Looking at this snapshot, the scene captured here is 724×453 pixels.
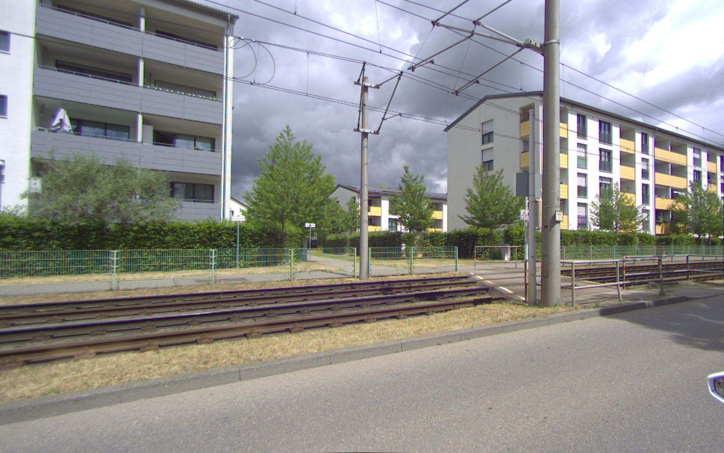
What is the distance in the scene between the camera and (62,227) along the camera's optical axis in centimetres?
1389

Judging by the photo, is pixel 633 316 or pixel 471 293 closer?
pixel 633 316

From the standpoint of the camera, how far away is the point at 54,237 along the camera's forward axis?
13.7 m

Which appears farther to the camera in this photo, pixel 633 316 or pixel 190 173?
pixel 190 173

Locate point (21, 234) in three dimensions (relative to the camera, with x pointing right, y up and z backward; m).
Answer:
(-12.30, -0.17, -13.31)

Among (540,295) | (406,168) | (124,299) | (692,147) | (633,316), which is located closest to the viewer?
(633,316)

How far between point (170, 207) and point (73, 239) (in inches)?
141

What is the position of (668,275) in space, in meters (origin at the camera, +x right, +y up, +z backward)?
(11.28, -1.63, -13.81)

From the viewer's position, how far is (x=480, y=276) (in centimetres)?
1299

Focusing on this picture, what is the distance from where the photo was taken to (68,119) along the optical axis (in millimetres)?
17753

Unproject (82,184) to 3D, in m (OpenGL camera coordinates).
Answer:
(-11.22, 1.71, -14.76)

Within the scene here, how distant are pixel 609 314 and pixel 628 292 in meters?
2.88

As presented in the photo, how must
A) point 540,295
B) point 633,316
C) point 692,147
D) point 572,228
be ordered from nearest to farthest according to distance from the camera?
point 633,316
point 540,295
point 572,228
point 692,147

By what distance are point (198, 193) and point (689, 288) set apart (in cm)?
2275

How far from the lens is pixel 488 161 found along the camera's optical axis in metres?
38.1

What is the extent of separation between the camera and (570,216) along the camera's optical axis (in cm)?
3467

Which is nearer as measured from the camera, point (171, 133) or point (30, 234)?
point (30, 234)

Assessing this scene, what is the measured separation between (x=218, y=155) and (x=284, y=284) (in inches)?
487

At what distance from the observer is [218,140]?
74.2 ft

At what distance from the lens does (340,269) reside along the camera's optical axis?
13.8 metres

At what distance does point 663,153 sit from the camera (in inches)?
1726

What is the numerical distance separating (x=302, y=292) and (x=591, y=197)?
36083mm

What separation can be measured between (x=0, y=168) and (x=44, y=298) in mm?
12118
